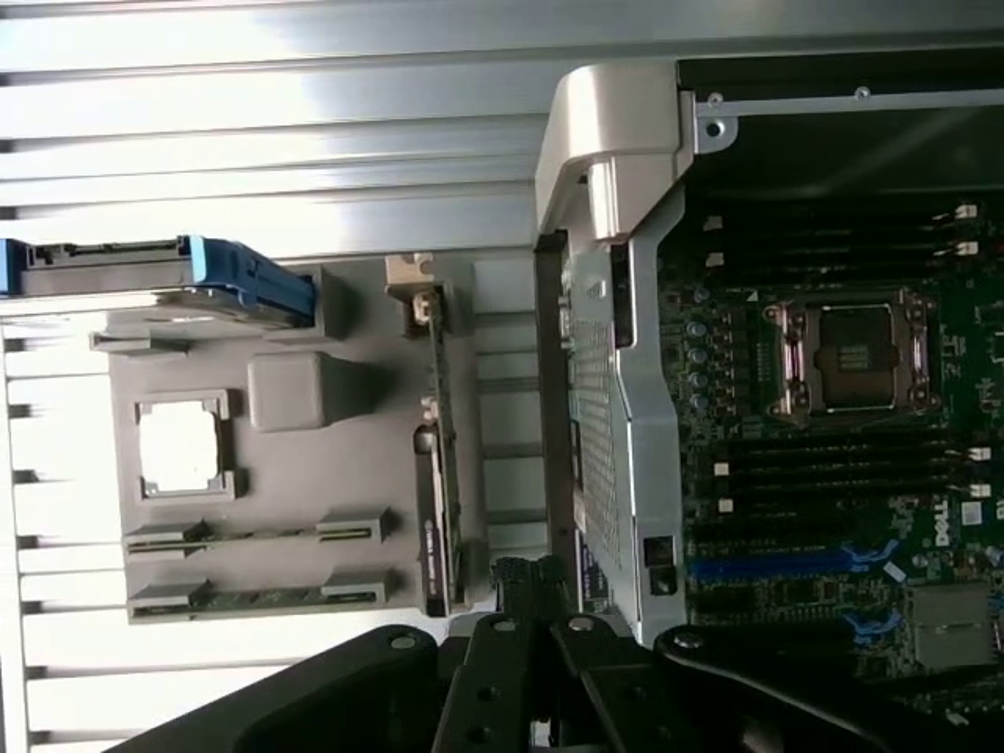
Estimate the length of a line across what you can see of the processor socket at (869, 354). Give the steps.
Physical span ≈ 8.5 cm
Edges: (782, 361), (926, 350)
Apparent span = sqrt((926 - 782)^2 + (361 - 350)^2) = 144 px
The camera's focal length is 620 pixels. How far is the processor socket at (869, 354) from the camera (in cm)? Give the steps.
Distance = focal length * physical span / apparent span = 620 * 8.5 / 144 = 36.6 cm
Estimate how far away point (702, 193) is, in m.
0.341
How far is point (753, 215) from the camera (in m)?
0.355
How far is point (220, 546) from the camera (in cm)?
35.9
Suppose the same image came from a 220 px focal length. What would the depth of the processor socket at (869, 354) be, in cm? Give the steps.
Distance = focal length * physical span / apparent span = 220 * 8.5 / 144 = 13.0 cm
